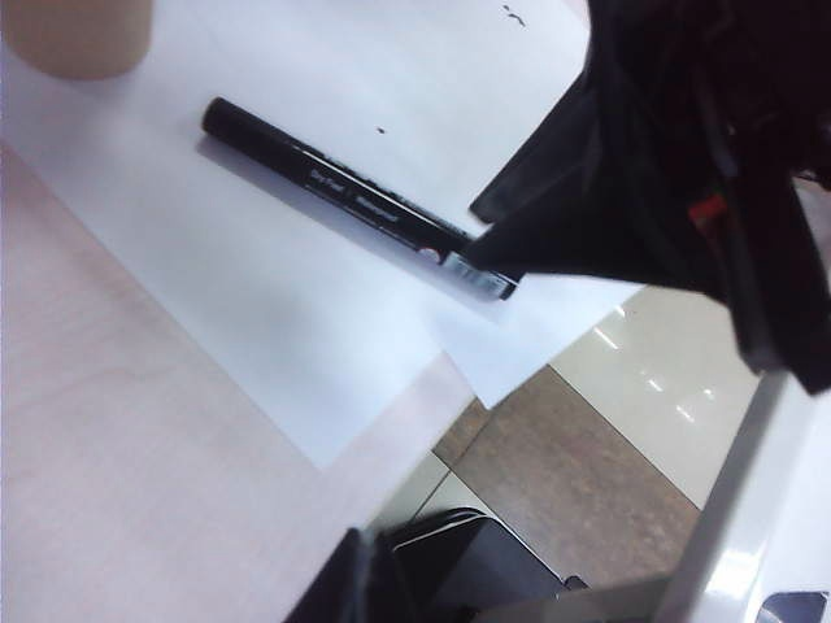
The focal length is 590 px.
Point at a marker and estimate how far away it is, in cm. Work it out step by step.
Pixel: (384, 210)
Edge pixels: (208, 108), (515, 286)
Apparent size = sqrt((515 - 208)^2 + (286 - 108)^2) = 355 px
Real size: about 13.7 cm
Distance = focal length * real size / apparent size = 590 * 13.7 / 355 = 22.8 cm
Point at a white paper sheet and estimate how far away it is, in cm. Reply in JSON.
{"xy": [321, 317], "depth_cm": 21.9}
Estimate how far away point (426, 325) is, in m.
0.234
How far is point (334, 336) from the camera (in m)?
0.218
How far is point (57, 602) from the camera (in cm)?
15.9
